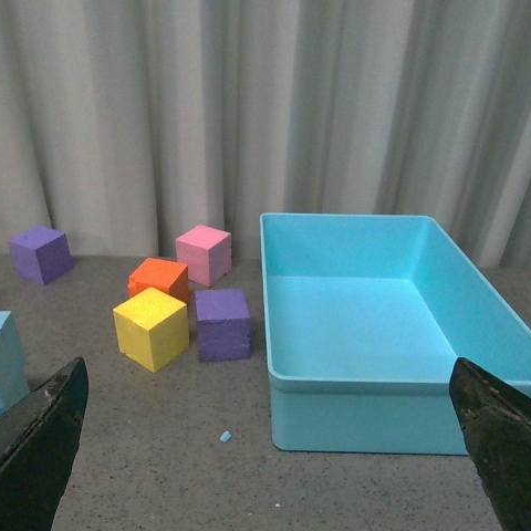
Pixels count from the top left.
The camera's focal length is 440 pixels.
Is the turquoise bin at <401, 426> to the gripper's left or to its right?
right
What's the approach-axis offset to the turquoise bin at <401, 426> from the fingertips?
17.9 cm
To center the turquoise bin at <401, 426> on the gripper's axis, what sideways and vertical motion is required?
14.1 cm to the right, 23.0 cm down
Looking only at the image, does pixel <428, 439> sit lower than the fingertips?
yes
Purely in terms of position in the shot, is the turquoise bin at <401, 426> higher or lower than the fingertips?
lower
